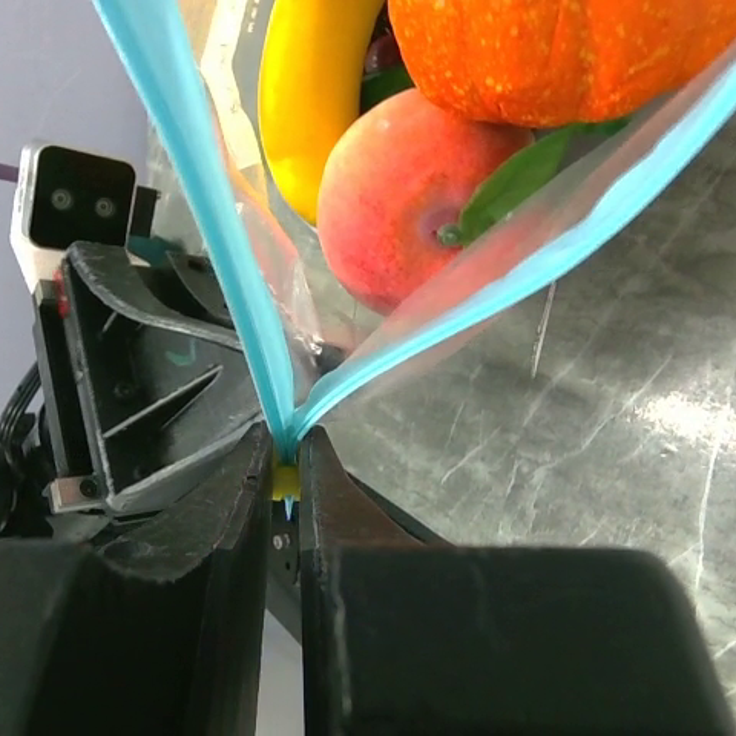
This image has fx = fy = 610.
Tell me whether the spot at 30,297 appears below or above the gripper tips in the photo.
Above.
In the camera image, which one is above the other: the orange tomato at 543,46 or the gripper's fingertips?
The orange tomato at 543,46.
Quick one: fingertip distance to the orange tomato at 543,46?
10.8cm.
